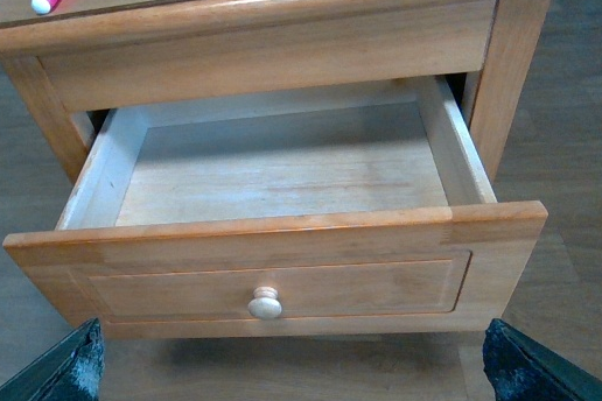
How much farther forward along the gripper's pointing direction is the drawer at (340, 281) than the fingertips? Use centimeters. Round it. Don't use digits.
twenty centimetres
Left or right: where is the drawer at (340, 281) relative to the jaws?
right
